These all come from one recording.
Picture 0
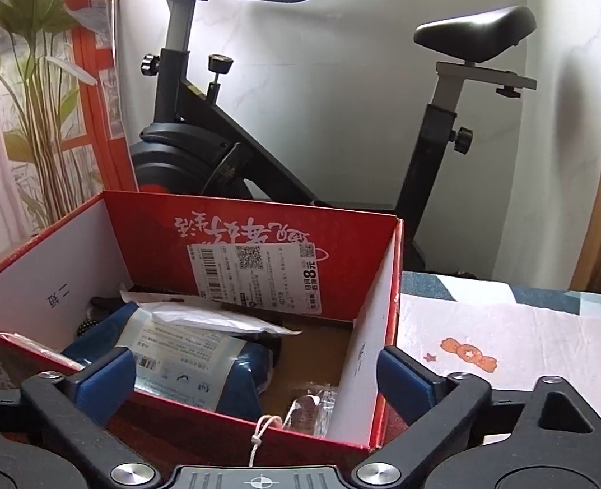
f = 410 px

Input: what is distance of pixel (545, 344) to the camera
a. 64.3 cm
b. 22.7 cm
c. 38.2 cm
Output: c
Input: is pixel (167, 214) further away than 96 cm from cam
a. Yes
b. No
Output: b
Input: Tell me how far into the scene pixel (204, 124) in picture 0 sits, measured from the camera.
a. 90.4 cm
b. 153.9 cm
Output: a
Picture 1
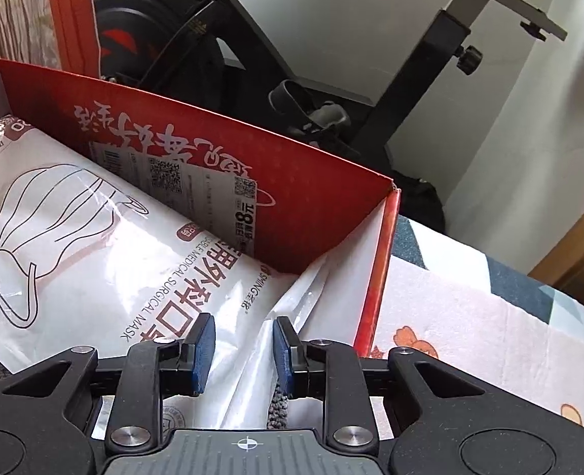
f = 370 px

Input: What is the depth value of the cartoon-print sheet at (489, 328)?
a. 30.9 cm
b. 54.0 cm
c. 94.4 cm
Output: a
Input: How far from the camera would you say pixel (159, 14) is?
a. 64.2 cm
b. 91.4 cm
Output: a
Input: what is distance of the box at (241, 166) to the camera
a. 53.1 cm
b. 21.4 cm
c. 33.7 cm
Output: b
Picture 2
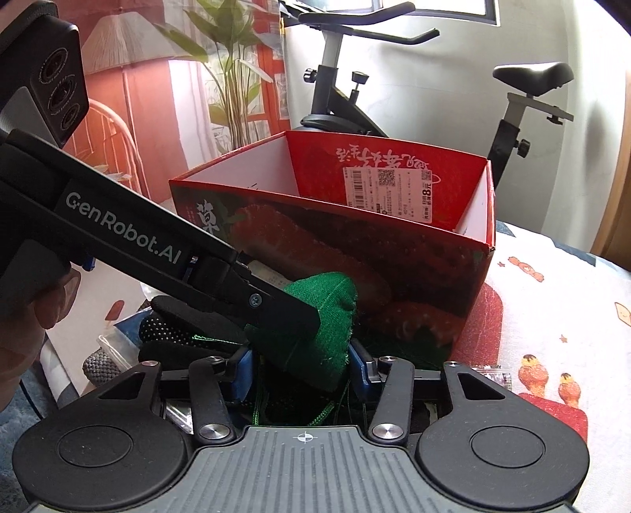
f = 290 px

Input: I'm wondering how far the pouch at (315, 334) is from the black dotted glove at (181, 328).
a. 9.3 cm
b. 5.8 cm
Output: a
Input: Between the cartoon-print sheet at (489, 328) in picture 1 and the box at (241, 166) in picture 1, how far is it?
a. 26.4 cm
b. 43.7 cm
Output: a
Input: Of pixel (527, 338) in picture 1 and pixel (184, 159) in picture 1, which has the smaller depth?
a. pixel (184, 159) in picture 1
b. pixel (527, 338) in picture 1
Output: a
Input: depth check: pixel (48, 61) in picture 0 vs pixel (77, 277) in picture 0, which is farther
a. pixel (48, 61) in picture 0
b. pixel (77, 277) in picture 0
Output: a
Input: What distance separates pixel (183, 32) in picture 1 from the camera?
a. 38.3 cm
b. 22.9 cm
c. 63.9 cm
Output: c
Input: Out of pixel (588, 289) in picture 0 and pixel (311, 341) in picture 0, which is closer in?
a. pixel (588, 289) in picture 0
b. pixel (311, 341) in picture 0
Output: b
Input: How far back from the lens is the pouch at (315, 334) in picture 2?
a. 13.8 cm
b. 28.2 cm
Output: a
